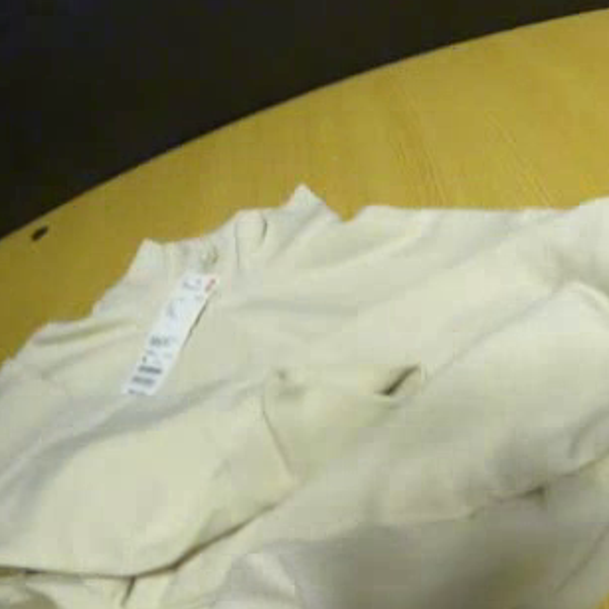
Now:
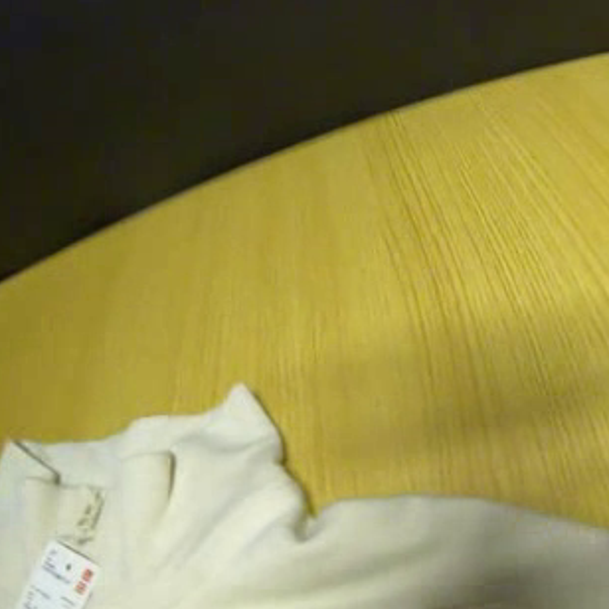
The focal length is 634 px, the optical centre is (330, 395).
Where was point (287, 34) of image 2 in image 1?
[324, 17]
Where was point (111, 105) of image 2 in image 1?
[212, 56]
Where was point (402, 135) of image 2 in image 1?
[394, 81]
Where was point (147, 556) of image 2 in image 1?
[255, 277]
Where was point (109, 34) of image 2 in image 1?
[218, 12]
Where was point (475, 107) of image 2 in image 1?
[441, 64]
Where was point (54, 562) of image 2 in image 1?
[187, 285]
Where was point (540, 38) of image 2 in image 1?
[483, 20]
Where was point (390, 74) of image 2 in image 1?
[387, 43]
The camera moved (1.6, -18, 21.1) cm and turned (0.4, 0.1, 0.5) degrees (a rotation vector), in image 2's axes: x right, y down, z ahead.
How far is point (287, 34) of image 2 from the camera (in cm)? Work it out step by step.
In image 1: (324, 17)
Lens distortion: too large to triangulate
Depth by eye: about 33.4 cm
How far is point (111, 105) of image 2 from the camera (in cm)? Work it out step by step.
In image 1: (212, 56)
Lens distortion: too large to triangulate
Depth by eye: about 35.6 cm
